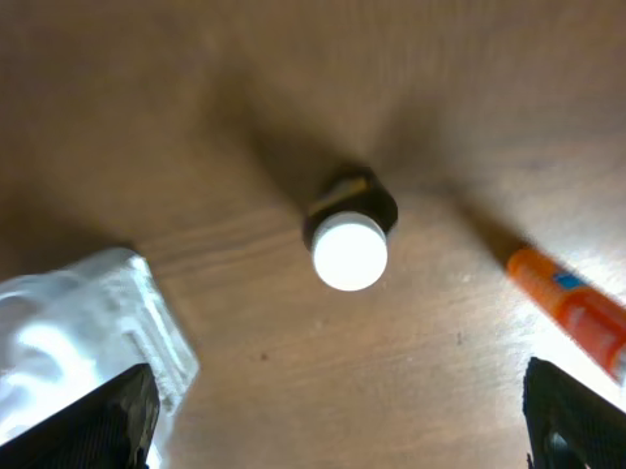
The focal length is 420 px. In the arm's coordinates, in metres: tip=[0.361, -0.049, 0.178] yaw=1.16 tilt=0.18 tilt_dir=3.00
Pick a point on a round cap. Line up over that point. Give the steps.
Round cap: at (350, 240)
Spot straight below the gripper: (335, 270)
Offset right in the image ≈ 0.005 m
Offset up in the image ≈ 0.013 m
Image right, in the arm's axes = (cos(yaw), sin(yaw)) = (cos(1.16), sin(1.16)) = (0.399, 0.917)
Image up, in the arm's axes = (-sin(yaw), cos(yaw)) = (-0.917, 0.399)
Move = offset right · image right + offset up · image up = 0.005 · (0.399, 0.917) + 0.013 · (-0.917, 0.399) = (-0.010, 0.010) m
Goal = tip + move = (0.361, -0.049) + (-0.010, 0.010) = (0.351, -0.039) m
Length of the move = √((-0.010)² + 0.010²) = 0.014 m
Lined up before the move (within 0.02 m)? 0.014 < 0.02, so yes
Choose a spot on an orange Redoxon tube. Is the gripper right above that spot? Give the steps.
Orange Redoxon tube: at (605, 327)
Spot straight below the gripper: (335, 270)
Offset right in the image ≈ 0.115 m
Offset up in the image ≈ -0.025 m
Image right, in the arm's axes = (cos(yaw), sin(yaw)) = (cos(1.16), sin(1.16)) = (0.399, 0.917)
Image up, in the arm's axes = (-sin(yaw), cos(yaw)) = (-0.917, 0.399)
Move = offset right · image right + offset up · image up = 0.115 · (0.399, 0.917) + (-0.025) · (-0.917, 0.399) = (0.069, 0.095) m
Goal = tip + move = (0.361, -0.049) + (0.069, 0.095) = (0.430, 0.046) m
Length of the move = √(0.069² + 0.095²) = 0.117 m
Lined up (within 0.02 m)? 0.117 ≥ 0.02, so no
